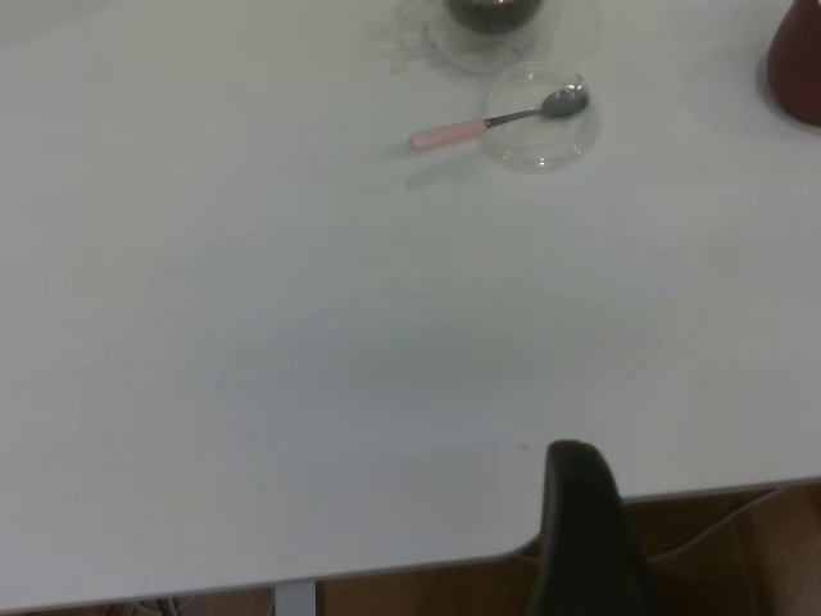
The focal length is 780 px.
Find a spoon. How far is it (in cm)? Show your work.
Location: (571, 99)
Edge pixels: (415, 148), (588, 95)
Apparent size = √((588 - 415)² + (148 - 95)²) = 181 px
Real size ≈ 13.2 cm
Distance from the camera = focal length · real size / apparent size = 780 · 13.2 / 181 = 56.9 cm
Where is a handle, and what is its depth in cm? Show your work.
Location: (426, 140)
Edge pixels: (409, 144), (485, 123)
Apparent size = √((485 - 409)² + (144 - 123)²) = 79 px
Real size ≈ 5.7 cm
Distance from the camera = focal length · real size / apparent size = 780 · 5.7 / 79 = 56.3 cm
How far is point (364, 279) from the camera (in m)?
0.524
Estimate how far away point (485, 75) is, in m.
0.587
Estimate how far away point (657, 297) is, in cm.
50.4
